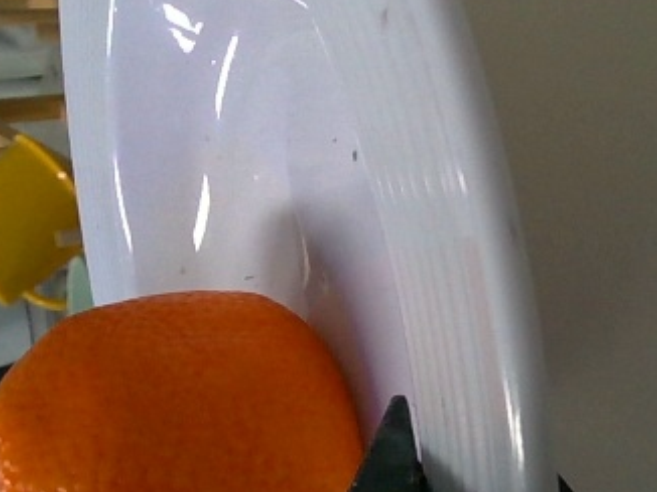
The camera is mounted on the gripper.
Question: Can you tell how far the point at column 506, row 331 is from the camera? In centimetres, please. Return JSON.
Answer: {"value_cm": 6.2}

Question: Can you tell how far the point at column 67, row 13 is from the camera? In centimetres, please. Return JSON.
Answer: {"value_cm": 22.4}

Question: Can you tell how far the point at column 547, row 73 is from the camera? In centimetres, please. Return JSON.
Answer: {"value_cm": 12.7}

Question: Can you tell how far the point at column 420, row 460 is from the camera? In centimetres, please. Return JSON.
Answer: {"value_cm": 8.6}

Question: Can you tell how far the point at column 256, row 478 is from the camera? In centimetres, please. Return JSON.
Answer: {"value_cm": 13.1}

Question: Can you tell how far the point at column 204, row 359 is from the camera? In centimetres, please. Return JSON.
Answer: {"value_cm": 14.1}

